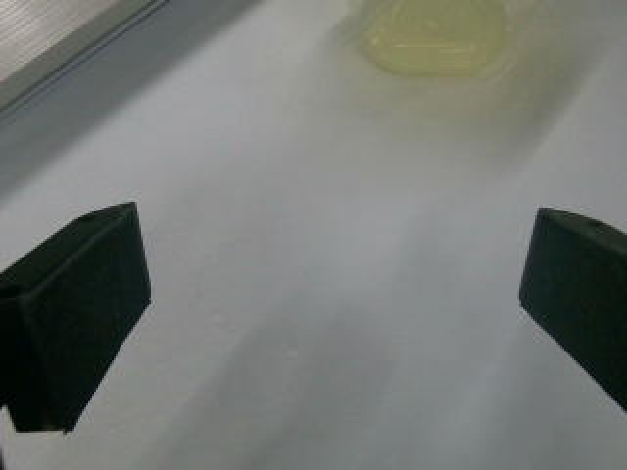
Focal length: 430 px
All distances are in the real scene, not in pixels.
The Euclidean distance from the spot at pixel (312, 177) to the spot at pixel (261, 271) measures 4.3 cm.
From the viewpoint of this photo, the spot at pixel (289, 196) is 16.1 cm away.
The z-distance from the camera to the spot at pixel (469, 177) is 16.0 cm.
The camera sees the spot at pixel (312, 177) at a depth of 16.5 cm.
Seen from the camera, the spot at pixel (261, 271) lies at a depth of 14.7 cm.
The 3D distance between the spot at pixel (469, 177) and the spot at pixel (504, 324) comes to 5.6 cm.
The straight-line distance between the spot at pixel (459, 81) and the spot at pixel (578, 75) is 5.0 cm.
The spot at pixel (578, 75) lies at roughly 18.0 cm from the camera.
